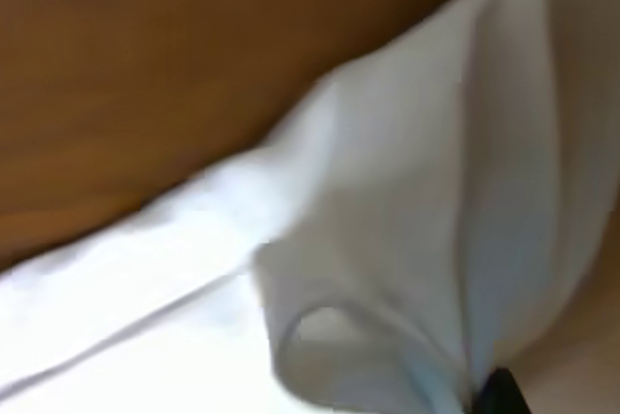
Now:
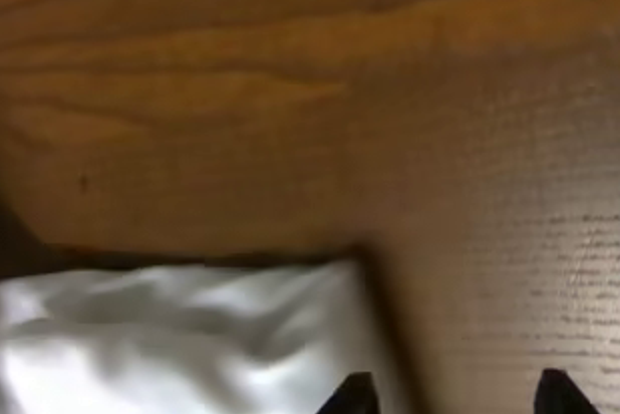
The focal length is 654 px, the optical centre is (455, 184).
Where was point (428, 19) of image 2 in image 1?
[18, 221]
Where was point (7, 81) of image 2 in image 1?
out of view
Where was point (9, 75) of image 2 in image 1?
out of view
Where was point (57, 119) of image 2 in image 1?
out of view
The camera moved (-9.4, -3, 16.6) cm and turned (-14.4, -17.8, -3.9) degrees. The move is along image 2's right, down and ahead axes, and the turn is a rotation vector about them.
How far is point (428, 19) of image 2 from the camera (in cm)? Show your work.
Same point in image 1: (18, 221)
Lens distortion: small
With the camera's turn undone = (18, 221) rotated by (14.4, 17.8, 3.9) degrees = (267, 40)
Disparity in x = 267 - 428 = -161 px
Pixels from centre = 267 - 455 = -188 px
Depth = (focal length * move right - pixels from centre * move ahead) / disparity = (654 * (-9.4) - (-188) * 16.6) / (-161) = (-6147.6 - (-3120.8)) / (-161) = -3026.8 / (-161) = 18.8 cm
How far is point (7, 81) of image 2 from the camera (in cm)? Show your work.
Same point in image 1: out of view, so can't triangulate
Depth by eye ~ 29.7 cm
